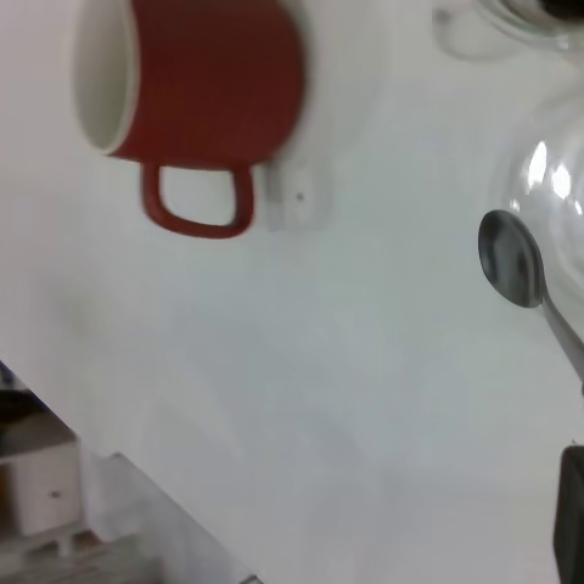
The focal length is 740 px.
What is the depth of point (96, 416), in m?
0.651
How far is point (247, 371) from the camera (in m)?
0.436
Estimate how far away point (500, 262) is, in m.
0.194
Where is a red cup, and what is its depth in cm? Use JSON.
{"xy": [187, 84], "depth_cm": 31.7}
